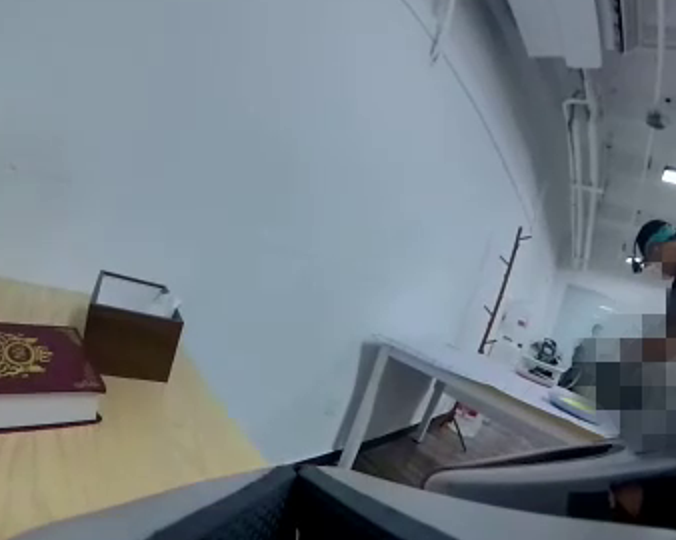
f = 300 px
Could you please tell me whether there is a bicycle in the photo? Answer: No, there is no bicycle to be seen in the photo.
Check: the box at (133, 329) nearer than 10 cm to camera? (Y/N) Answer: N.
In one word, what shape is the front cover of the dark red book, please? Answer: Rectangular
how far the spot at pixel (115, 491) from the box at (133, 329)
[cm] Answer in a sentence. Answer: I'd say 20.8 cm.
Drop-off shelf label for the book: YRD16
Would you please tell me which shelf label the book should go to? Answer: The book should go to the shelf labelled YRD16.
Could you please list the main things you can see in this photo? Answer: I can see a thick book, an open brown box, a wooden tabletop, a white table, a coat stand, a chair and a person in the background.
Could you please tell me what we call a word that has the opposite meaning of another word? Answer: A word with the opposite meaning of another is called an antonym.
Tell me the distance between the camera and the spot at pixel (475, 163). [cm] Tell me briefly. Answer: 174.3 cm from the camera.
